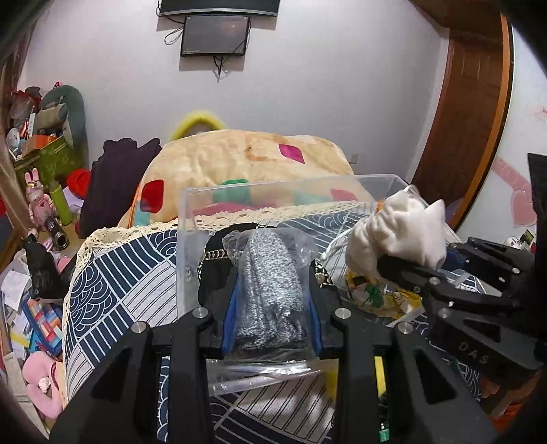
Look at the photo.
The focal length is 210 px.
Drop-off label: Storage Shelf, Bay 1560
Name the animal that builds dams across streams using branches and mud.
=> The beaver
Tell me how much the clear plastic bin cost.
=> I can't tell its price from the photo.
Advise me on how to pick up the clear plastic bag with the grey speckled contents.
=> Grip it gently around the middle and lift slowly so the thin plastic doesn't tear.
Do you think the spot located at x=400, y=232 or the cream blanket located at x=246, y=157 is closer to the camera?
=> spot located at x=400, y=232
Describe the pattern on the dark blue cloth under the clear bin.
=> It has white curved and straight lines forming a wave-like geometric pattern.
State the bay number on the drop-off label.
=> Bay 1560
